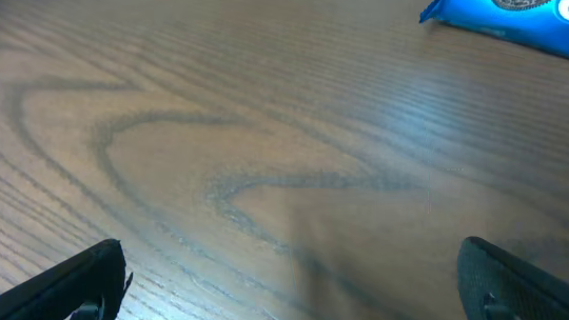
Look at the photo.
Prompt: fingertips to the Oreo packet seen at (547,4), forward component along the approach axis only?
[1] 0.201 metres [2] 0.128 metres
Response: [2] 0.128 metres

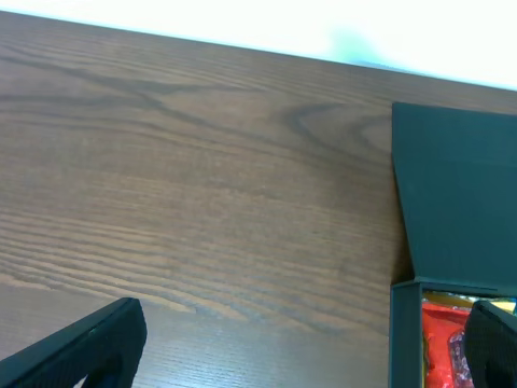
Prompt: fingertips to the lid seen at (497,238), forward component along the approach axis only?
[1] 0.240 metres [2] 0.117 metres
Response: [1] 0.240 metres

